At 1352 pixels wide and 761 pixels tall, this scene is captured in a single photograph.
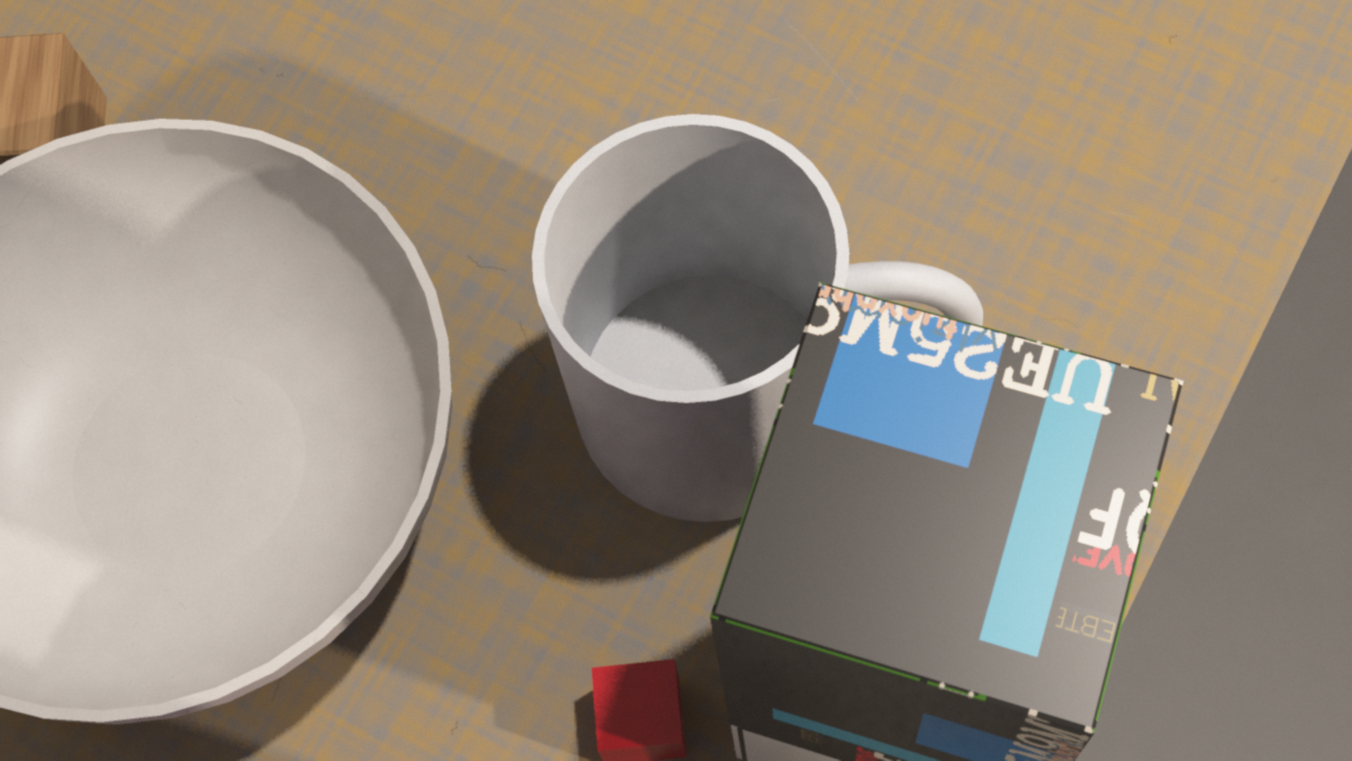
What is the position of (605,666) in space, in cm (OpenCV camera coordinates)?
(-1.9, 7.7, 52.2)

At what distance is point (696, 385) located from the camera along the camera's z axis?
57.0 centimetres

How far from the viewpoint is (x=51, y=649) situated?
53.7 centimetres

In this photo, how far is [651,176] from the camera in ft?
1.699

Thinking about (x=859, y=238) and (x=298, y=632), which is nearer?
(x=298, y=632)

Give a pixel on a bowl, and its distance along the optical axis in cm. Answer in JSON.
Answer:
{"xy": [201, 415], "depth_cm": 57.6}

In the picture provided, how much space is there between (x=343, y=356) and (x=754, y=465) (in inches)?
5.32

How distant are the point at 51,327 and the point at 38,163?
0.174 ft

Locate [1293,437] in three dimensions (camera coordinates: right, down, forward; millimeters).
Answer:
(460, 43, 1434)

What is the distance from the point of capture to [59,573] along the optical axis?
22.00 inches

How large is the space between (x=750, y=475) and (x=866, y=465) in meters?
0.171

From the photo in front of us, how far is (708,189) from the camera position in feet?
1.735

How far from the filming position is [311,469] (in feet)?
1.861

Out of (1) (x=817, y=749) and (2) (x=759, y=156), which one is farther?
(2) (x=759, y=156)

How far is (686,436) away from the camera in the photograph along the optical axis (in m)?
0.490

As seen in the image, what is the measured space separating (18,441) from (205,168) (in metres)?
0.099

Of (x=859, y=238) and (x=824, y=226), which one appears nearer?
(x=824, y=226)

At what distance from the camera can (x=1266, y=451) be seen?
1432 millimetres

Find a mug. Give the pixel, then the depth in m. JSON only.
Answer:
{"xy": [695, 300], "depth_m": 0.580}
